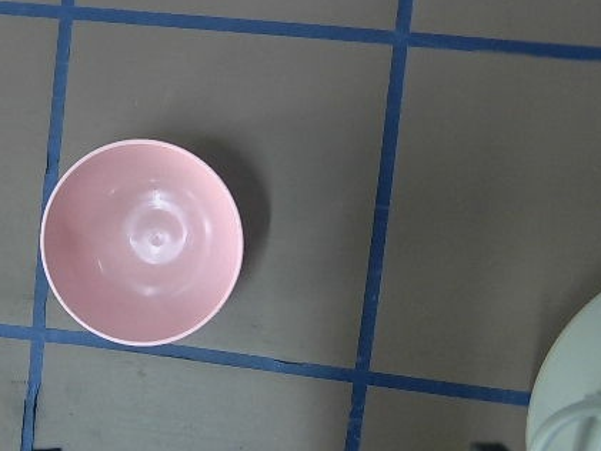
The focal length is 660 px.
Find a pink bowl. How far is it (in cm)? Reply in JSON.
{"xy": [140, 226], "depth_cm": 47.4}
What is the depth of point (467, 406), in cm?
45.9
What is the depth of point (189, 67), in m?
0.471
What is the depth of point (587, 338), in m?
0.395
